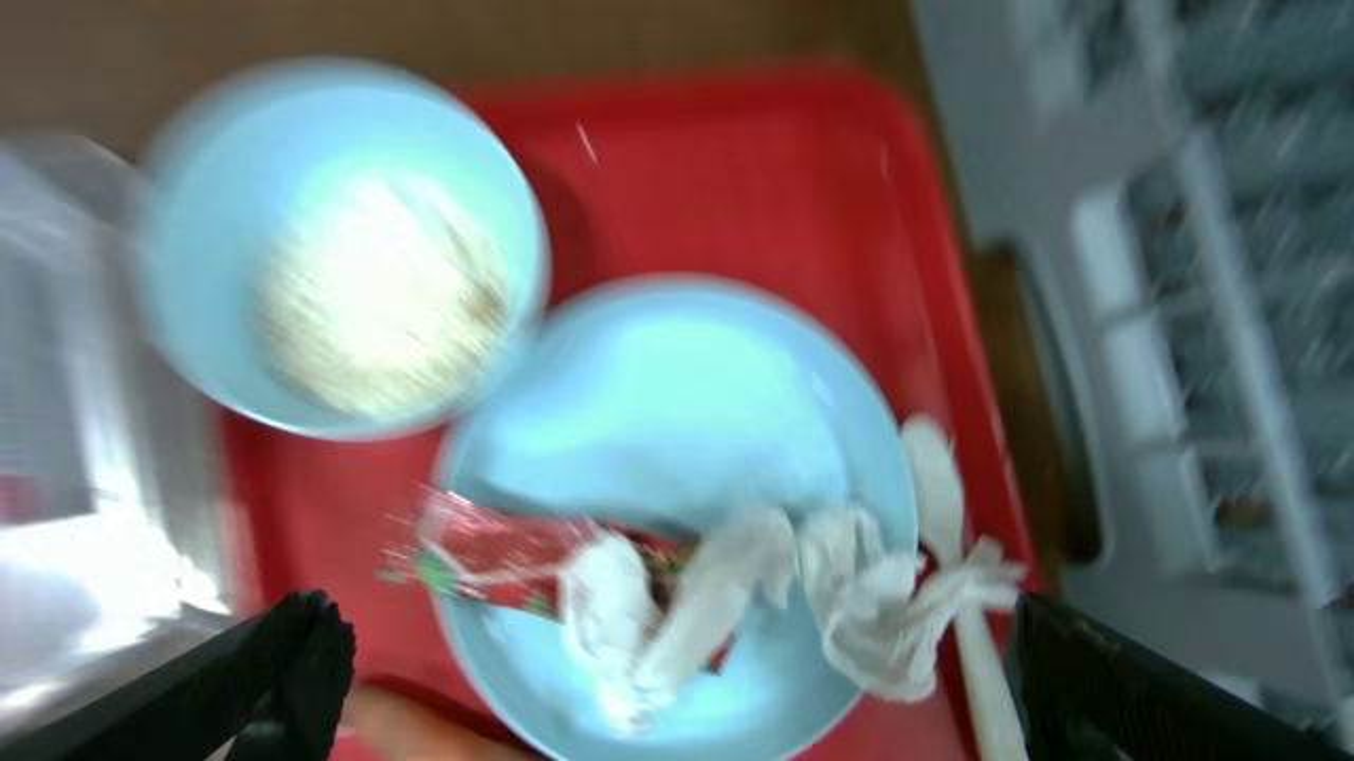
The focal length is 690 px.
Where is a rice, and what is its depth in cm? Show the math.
Position in the image: (383, 288)
Edge pixels: (285, 376), (478, 231)
Apparent span = sqrt((478 - 285)^2 + (376 - 231)^2) = 241 px
Physical span ≈ 8.5 cm
Depth = focal length * physical span / apparent span = 690 * 8.5 / 241 = 24.3 cm
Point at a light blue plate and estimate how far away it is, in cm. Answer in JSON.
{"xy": [684, 409], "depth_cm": 27.9}
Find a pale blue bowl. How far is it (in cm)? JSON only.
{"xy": [312, 123], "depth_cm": 23.0}
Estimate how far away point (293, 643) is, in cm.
8.3
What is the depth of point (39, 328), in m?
0.197
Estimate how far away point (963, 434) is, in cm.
30.4
